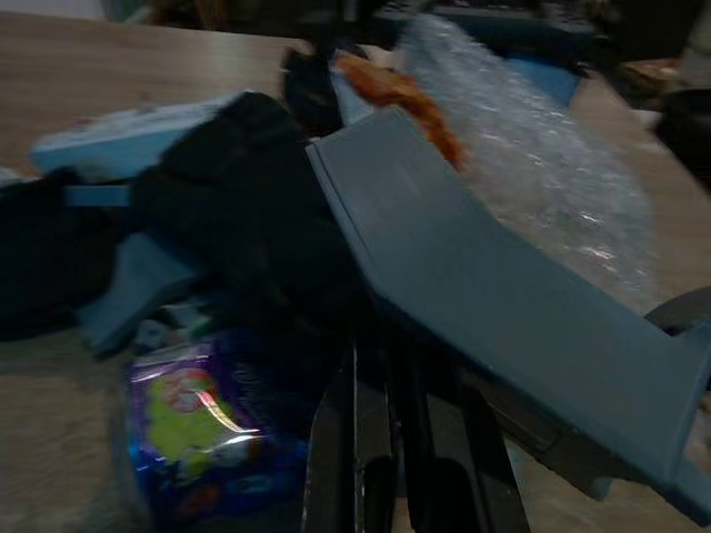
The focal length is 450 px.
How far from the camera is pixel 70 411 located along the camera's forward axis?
206 millimetres

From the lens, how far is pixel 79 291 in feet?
0.71

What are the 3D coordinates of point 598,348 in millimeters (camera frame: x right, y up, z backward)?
(39, -14, -72)

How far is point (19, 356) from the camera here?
0.732 ft

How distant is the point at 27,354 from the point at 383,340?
22.5cm

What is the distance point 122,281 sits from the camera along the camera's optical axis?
217mm

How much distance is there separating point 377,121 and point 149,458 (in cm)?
13.2

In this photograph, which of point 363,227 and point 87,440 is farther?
point 87,440

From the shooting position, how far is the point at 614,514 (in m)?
0.18

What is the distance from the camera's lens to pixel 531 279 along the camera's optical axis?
78mm

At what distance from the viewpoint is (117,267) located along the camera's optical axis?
222 mm

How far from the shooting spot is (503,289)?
2.98 inches

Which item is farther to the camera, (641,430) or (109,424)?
(109,424)

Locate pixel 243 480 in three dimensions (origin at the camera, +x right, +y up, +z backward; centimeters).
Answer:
(-4.1, -7.9, -16.3)

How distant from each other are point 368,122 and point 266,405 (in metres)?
0.11

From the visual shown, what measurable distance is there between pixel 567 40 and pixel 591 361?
40.2cm

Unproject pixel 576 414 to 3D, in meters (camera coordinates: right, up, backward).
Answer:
(0.032, -0.022, -0.065)

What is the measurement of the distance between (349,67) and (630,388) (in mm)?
186

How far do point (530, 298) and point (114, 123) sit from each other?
27.6 cm

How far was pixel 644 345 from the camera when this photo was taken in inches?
2.94

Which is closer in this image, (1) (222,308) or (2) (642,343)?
(2) (642,343)
